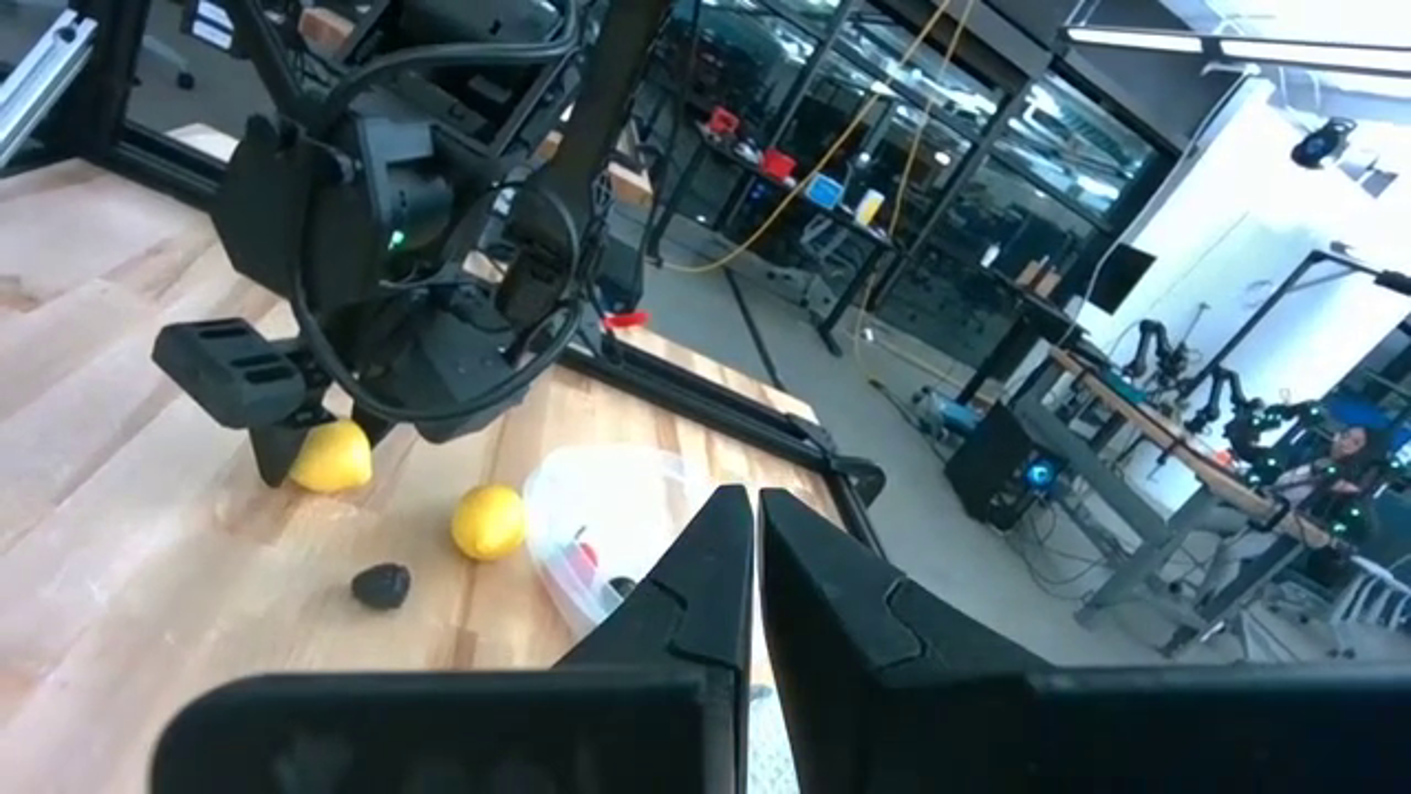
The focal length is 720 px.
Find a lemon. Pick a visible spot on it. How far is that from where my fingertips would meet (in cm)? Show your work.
Where the fingertips would meet: pixel (771, 517), depth ~ 10.9 cm
Lemon: pixel (488, 519), depth ~ 40.6 cm
Ahead = object depth - fingertip depth = 40.6 - 10.9 = 29.7 cm
Right of the fingertips ~ -13.1 cm
Down from the fingertips ~ 5.2 cm
Total distance = sqrt(ahead**2 + right**2 + down**2) = sqrt(29.7**2 + (-13.1)**2 + 5.2**2) = 32.9 cm
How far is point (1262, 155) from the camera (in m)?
4.437
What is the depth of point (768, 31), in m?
4.283
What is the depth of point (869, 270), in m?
4.886
